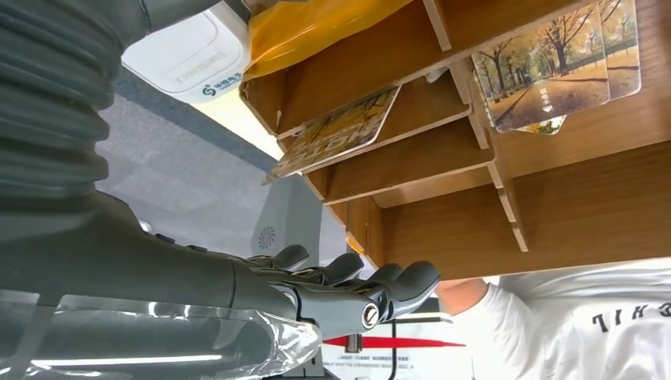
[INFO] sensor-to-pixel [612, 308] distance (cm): 67.7
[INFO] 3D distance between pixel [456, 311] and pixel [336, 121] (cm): 64.3
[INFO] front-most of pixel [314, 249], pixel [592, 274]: pixel [592, 274]
